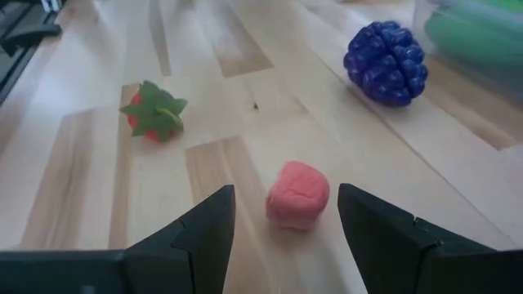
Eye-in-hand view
To line up with the strawberry at pixel x=153, y=110, the gripper must shift left.
In camera coordinates, the strawberry at pixel x=153, y=110 has a depth of 16.4 cm.
